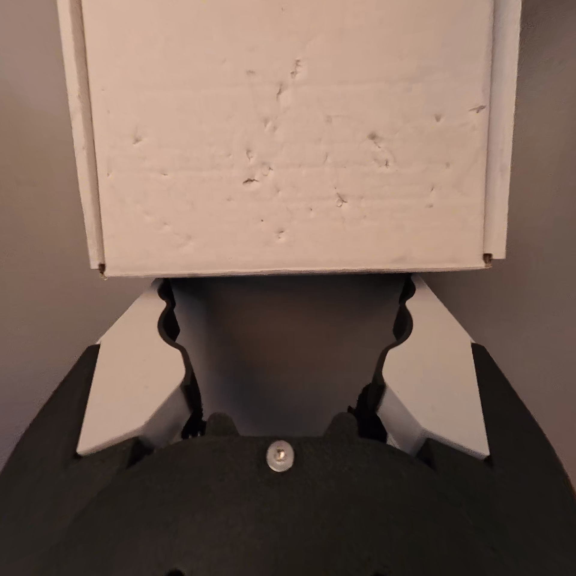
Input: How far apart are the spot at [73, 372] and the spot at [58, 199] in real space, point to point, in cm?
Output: 12.7
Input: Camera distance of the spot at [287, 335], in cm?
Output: 14.8
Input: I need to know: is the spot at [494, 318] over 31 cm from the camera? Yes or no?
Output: no
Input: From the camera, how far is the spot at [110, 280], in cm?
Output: 14.6
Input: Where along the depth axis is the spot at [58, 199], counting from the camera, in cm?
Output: 14.3
